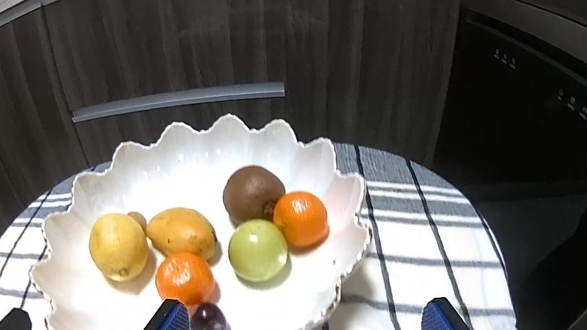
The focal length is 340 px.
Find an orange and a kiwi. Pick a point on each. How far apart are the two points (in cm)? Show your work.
Orange: at (301, 214), depth ≈ 27.1 cm
Kiwi: at (252, 191), depth ≈ 29.1 cm
Difference across the image ≈ 4.6 cm
Depth difference = 29.1 − 27.1 = 2.0 cm
Total distance = √(difference across the image² + depth difference²) = √(4.6² + 2.0²) = 5.0 cm
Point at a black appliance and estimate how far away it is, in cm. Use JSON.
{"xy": [565, 137], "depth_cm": 38.2}
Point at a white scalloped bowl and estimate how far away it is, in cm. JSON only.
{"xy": [185, 169], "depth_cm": 36.0}
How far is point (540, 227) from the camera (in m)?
0.47
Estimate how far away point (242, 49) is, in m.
0.70
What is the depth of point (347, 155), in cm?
43.2
